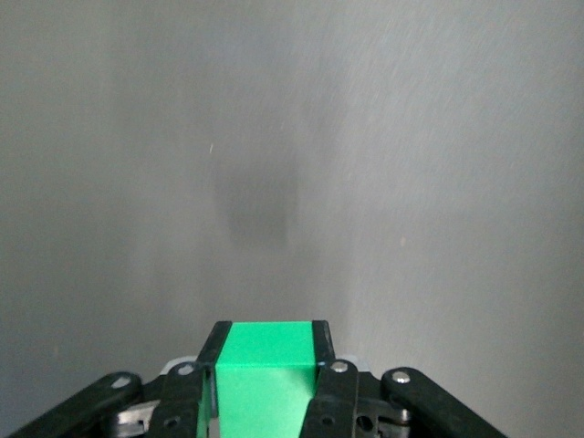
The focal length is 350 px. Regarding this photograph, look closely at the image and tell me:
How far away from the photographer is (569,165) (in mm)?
215

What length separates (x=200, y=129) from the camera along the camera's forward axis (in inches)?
8.79

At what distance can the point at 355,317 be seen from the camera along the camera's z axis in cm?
23.7

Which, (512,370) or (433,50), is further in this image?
(512,370)

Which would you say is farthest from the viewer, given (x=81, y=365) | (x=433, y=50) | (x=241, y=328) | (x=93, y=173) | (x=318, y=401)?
(x=81, y=365)

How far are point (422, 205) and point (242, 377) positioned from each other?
156 millimetres

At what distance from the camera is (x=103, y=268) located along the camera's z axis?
24.1 centimetres

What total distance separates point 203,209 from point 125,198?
0.174ft

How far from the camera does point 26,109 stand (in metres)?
0.23

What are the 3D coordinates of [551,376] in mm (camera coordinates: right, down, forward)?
(173, 103, 236)

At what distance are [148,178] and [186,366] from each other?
5.81 inches

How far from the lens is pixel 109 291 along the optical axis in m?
0.24

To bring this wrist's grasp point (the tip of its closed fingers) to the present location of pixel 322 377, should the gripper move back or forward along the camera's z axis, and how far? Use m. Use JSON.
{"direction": "back", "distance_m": 0.055}

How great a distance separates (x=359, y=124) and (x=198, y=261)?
0.14m

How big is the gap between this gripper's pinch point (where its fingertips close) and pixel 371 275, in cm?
9.5

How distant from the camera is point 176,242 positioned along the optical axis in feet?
0.77

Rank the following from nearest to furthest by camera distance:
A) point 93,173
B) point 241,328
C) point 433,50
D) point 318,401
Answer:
point 318,401 → point 241,328 → point 433,50 → point 93,173

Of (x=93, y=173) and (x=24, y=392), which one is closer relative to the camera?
(x=93, y=173)

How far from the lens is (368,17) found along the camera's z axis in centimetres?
20.8

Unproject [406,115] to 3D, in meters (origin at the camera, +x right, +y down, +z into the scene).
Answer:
(0.068, -0.066, 0.215)

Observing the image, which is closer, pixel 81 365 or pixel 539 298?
pixel 539 298

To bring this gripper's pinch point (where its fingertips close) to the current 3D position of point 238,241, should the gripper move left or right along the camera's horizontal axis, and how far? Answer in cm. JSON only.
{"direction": "left", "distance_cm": 2.7}

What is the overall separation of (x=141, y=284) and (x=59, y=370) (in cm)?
9.3

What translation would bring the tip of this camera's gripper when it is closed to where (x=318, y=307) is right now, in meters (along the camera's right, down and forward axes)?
(0.026, -0.006, 0.073)

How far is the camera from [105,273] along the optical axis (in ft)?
0.79

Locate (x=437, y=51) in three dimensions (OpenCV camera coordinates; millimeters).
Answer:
(85, -102, 209)

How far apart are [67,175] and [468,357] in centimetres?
29.4
